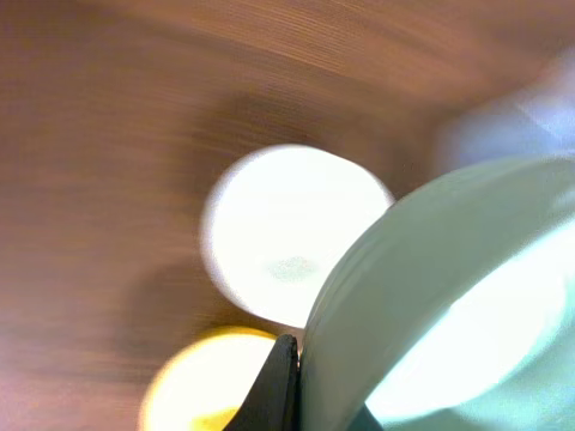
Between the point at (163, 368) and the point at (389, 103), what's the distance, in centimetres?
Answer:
28 centimetres
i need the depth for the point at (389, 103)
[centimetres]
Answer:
31 centimetres
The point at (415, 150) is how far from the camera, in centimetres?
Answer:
32 centimetres
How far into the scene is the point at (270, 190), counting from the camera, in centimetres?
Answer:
30 centimetres
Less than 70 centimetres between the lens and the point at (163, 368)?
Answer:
yes
